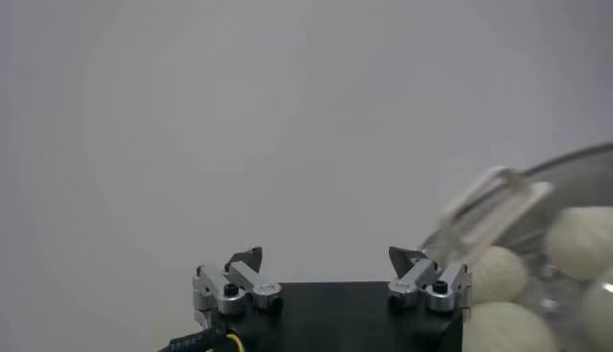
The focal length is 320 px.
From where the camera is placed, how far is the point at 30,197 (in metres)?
0.586

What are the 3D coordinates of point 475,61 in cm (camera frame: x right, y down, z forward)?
(34.6, -24.5, 65.0)

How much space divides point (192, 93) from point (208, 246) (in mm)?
301

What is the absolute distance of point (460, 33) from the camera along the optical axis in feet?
2.138

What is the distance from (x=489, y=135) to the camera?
0.643 m

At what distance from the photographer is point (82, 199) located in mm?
594

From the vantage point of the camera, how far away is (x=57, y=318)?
0.580 metres

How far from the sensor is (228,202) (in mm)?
609

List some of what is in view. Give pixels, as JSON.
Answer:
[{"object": "cover handle", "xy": [488, 207]}]

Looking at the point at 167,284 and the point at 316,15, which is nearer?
the point at 167,284

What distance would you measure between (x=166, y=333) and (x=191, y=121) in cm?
40.7

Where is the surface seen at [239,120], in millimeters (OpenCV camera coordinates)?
(-137, -116, 620)

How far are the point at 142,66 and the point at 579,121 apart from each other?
0.909 meters

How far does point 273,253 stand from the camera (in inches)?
23.86

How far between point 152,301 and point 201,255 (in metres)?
0.124

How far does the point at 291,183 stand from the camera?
0.616 m

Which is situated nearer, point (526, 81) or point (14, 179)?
point (14, 179)

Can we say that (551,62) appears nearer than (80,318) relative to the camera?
No
